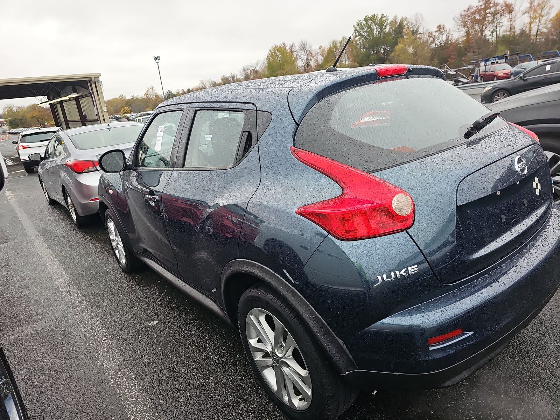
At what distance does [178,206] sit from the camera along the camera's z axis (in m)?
2.44

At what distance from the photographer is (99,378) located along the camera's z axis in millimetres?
2553

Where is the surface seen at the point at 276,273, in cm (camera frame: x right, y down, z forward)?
(-2, 29, 173)

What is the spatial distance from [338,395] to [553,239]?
1.34 metres

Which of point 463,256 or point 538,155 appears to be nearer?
point 463,256

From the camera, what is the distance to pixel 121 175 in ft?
11.3

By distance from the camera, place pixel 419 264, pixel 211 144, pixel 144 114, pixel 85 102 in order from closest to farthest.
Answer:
pixel 419 264 → pixel 211 144 → pixel 85 102 → pixel 144 114

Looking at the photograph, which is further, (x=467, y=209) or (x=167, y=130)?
(x=167, y=130)

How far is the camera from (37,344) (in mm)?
3023

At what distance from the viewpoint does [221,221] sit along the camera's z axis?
2059mm

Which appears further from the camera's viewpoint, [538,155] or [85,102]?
[85,102]

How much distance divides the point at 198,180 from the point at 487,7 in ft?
244

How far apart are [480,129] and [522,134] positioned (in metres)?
0.33

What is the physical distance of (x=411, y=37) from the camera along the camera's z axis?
67.8m

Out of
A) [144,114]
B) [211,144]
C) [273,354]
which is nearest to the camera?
[273,354]

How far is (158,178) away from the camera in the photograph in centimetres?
276

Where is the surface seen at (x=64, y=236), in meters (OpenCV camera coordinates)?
(-3.36, 0.41, 5.89)

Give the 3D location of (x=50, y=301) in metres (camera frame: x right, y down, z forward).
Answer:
(-2.28, 0.91, 3.74)

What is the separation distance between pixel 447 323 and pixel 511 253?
1.94ft

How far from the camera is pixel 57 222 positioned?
675 centimetres

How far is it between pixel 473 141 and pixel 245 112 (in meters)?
1.19

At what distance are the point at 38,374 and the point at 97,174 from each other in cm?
342

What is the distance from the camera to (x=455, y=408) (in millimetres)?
1996
